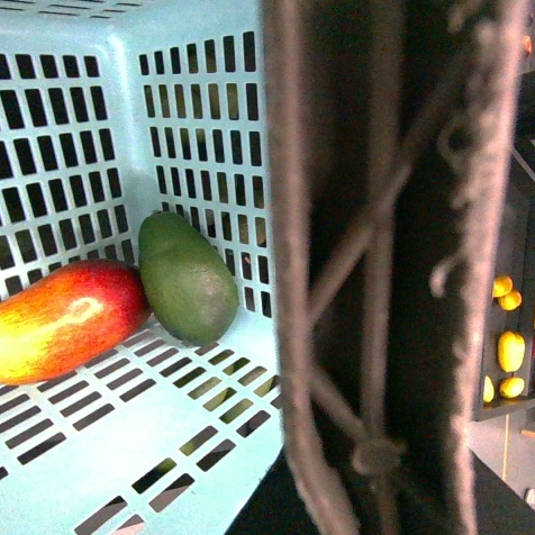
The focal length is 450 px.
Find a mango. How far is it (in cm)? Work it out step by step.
Position in the image: (50, 322)
Opposite edges: (31, 286), (78, 366)
Apparent size = √((78 - 31)² + (366 - 286)²) = 93 px
Real size ≈ 5.5 cm
Distance = focal length × real size / apparent size = 450 × 5.5 / 93 = 26.6 cm
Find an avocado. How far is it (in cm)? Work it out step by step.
Position in the image: (188, 277)
Opposite edges: (145, 219), (220, 337)
Apparent size = √((220 - 145)² + (337 - 219)²) = 140 px
Real size ≈ 9.2 cm
Distance = focal length × real size / apparent size = 450 × 9.2 / 140 = 29.6 cm
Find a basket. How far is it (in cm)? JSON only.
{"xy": [47, 129], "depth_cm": 26.9}
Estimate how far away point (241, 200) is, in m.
0.28
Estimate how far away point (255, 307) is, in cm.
31.2
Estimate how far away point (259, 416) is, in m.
0.27
